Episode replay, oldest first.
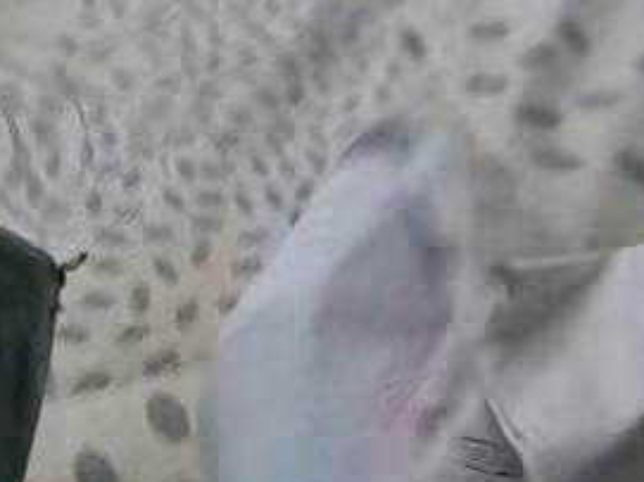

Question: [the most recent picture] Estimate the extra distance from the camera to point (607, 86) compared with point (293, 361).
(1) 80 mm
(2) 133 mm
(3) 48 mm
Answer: 3

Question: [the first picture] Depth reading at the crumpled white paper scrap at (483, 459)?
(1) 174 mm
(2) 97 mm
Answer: 2

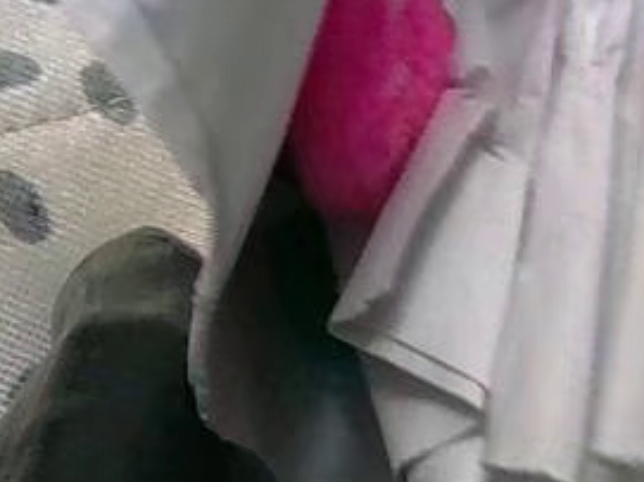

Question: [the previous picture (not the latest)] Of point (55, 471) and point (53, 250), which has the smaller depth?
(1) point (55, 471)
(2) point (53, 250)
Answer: 1

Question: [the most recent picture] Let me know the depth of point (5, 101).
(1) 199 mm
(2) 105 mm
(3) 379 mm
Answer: 2

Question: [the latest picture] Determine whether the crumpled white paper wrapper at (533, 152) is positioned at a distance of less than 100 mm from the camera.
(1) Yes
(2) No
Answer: 1

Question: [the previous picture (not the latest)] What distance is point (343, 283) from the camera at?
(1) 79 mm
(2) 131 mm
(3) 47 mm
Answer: 2

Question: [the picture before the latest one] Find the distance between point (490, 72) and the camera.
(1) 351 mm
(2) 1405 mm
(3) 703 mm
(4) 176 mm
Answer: 4

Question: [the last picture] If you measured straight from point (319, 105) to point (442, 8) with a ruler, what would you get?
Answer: 13 mm.

